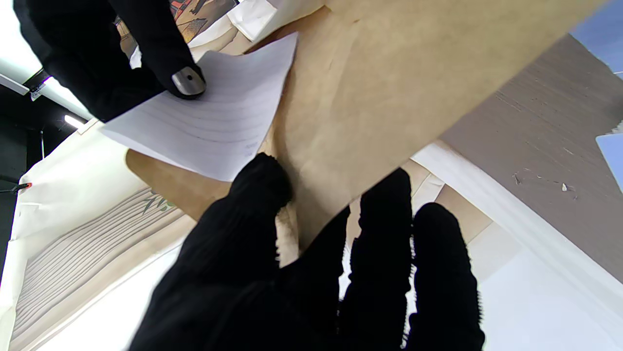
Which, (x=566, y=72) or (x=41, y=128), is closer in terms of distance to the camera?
(x=566, y=72)

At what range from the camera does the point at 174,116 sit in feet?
0.478

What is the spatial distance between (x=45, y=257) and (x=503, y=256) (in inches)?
42.15

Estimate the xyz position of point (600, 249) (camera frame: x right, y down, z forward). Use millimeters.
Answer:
(389, 90, 337)

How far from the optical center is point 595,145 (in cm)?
26.5

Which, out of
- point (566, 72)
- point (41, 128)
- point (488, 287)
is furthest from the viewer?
point (41, 128)

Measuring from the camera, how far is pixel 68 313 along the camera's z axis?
0.592 meters

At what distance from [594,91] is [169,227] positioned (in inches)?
28.79

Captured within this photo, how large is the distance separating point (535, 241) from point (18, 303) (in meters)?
1.131

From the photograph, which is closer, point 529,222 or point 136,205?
point 529,222

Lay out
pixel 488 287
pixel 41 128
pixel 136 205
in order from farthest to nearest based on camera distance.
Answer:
1. pixel 41 128
2. pixel 136 205
3. pixel 488 287

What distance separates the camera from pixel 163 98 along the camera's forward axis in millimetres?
149

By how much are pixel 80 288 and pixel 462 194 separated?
2.762ft

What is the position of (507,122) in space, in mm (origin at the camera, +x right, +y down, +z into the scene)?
(273, -76, 349)

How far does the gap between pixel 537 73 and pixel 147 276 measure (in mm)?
722

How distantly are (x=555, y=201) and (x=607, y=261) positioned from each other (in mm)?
97

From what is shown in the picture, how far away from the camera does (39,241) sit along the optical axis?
79.1cm

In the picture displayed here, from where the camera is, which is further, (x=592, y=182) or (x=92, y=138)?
(x=92, y=138)

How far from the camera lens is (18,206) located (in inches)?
38.12

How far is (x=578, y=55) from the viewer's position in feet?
0.764

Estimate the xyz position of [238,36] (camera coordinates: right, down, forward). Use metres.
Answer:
(-0.242, -0.548, 1.013)

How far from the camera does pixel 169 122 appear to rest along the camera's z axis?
14.3 cm

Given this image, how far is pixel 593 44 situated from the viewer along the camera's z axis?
195 millimetres
